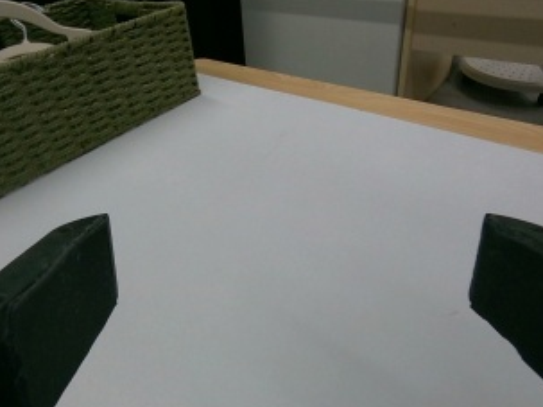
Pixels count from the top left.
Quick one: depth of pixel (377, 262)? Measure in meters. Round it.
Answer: Its depth is about 0.29 metres.
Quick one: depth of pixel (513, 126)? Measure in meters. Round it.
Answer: Its depth is about 0.45 metres.
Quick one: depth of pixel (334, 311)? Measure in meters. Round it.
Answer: Its depth is about 0.26 metres.
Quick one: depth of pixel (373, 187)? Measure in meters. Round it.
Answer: Its depth is about 0.36 metres.
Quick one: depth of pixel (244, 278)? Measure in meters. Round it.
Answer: Its depth is about 0.29 metres.
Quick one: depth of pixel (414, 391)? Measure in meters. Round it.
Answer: Its depth is about 0.21 metres.
